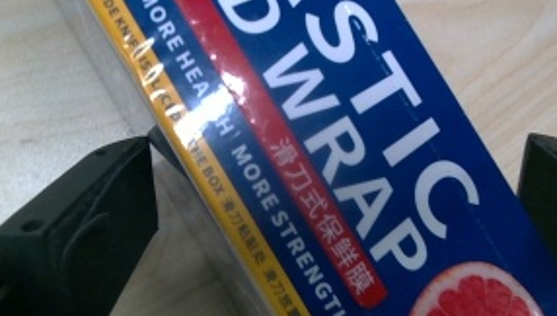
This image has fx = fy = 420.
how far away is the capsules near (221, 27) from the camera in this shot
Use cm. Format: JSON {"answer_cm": null}
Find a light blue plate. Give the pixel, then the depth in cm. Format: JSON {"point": null, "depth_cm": null}
How far does point (238, 170) lie from the point of view of this shot (cm)? Format: JSON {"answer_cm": 6.6}
Is a plastic wrap box in the frame? Format: JSON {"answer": true}
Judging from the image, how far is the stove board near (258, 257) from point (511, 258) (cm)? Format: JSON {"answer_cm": null}
